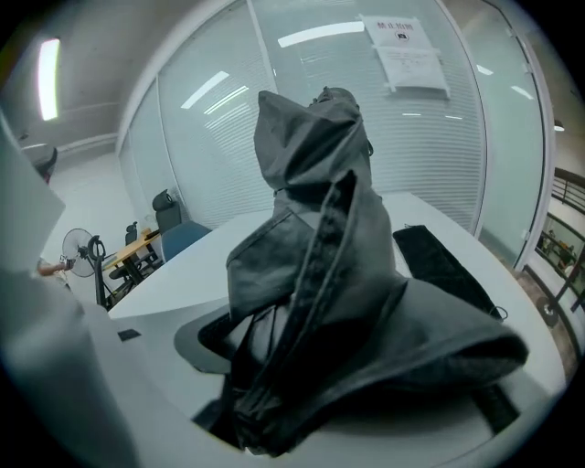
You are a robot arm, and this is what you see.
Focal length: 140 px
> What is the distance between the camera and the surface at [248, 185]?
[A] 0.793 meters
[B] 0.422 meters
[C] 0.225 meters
[A]
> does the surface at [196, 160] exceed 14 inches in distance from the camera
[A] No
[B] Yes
[B]
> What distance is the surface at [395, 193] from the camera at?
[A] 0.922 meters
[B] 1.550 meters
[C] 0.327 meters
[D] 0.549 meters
[D]
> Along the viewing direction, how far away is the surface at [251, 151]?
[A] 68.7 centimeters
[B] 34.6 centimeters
[A]
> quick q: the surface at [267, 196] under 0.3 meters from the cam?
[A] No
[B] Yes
[A]
